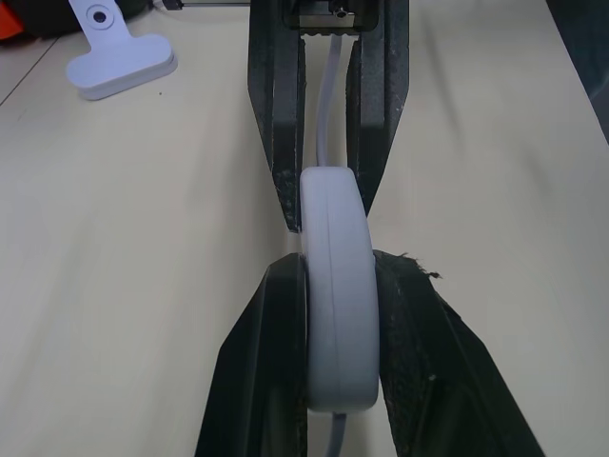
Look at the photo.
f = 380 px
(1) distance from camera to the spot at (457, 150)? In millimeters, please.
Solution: The depth is 203 mm.
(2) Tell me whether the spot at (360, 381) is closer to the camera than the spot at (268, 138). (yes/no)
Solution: Yes.
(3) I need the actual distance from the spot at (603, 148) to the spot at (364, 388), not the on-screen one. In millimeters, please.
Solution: I get 207 mm.
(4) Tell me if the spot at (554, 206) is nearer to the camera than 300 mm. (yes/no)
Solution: Yes.
